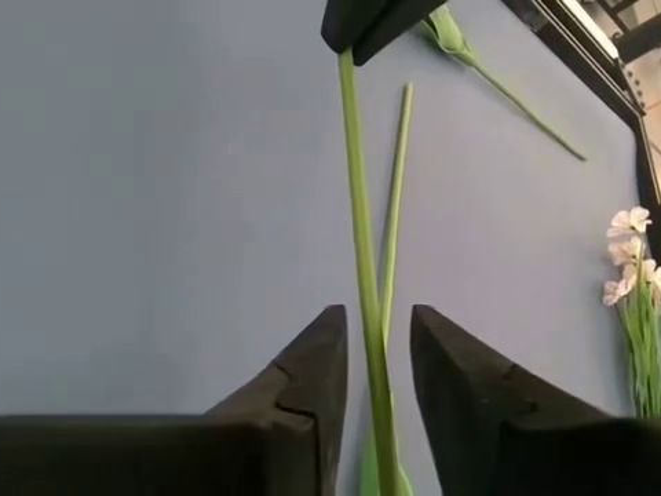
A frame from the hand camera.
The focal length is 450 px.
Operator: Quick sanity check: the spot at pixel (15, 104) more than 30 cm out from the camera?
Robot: Nope
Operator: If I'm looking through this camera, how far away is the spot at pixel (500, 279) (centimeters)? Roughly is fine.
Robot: 29 cm
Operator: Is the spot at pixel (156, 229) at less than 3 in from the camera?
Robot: Nope
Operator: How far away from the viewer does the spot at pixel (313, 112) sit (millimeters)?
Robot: 235 mm
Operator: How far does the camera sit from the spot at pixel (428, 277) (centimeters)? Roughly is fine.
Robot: 25 cm
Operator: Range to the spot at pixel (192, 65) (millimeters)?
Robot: 198 mm
